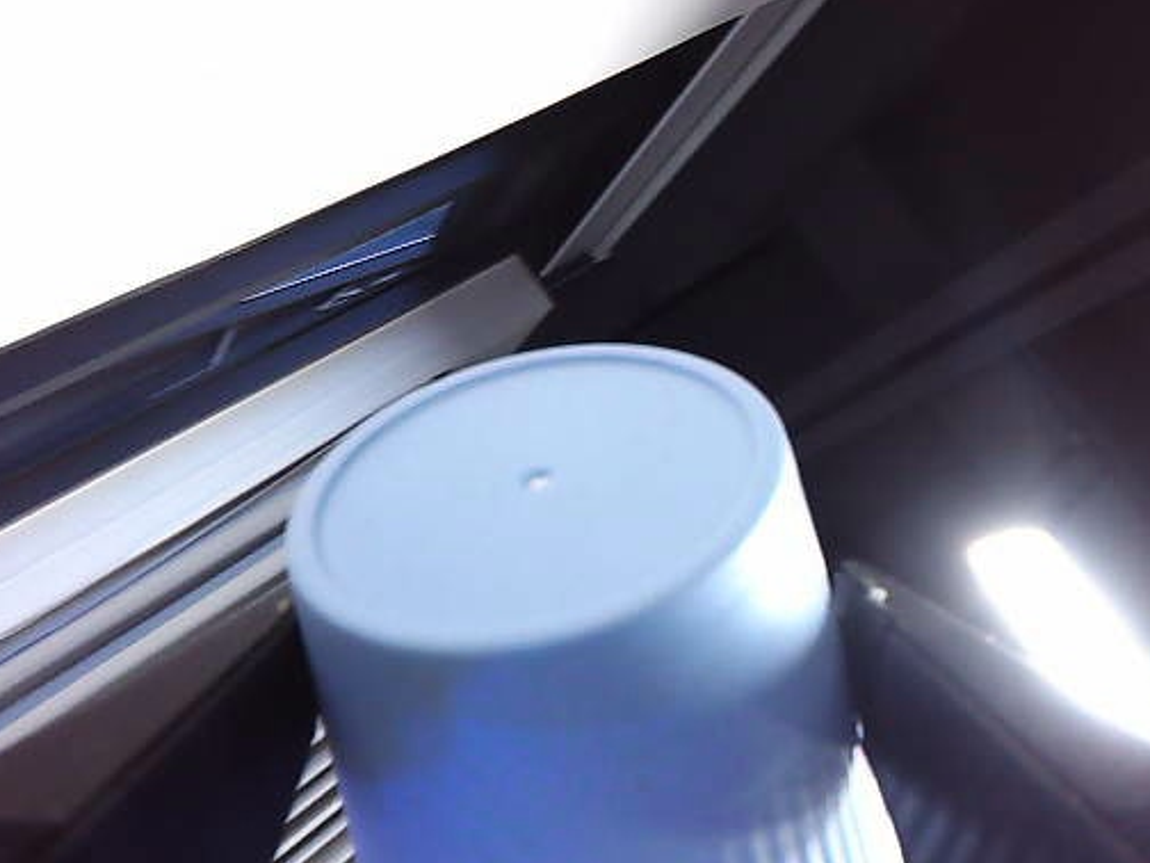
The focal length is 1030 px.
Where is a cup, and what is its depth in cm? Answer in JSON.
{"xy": [567, 597], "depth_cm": 9.5}
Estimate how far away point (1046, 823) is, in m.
0.082
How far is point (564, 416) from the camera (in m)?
0.117
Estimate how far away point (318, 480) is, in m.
0.115
